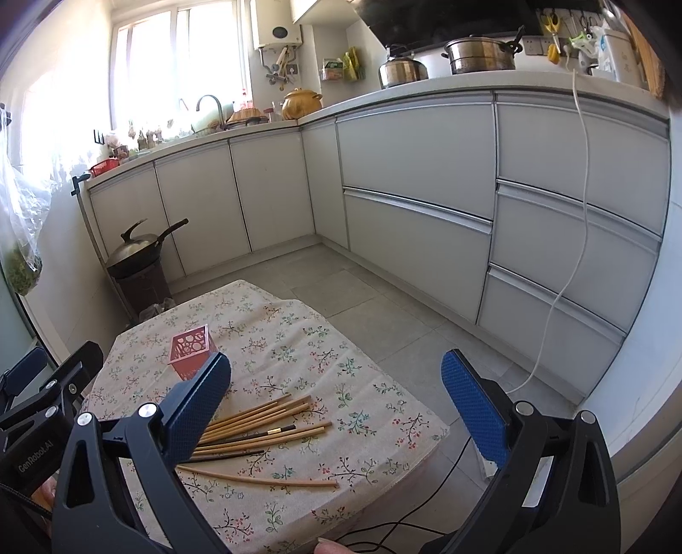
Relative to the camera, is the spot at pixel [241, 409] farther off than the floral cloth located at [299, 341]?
Nope.
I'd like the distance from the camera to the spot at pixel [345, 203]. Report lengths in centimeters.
117.5 cm.
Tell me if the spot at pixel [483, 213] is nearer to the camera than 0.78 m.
Yep.
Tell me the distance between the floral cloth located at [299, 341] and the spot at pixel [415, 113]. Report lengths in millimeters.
686 mm.
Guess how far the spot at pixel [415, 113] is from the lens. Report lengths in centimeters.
62.4 cm.
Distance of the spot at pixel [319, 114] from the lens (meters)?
1.023 m.
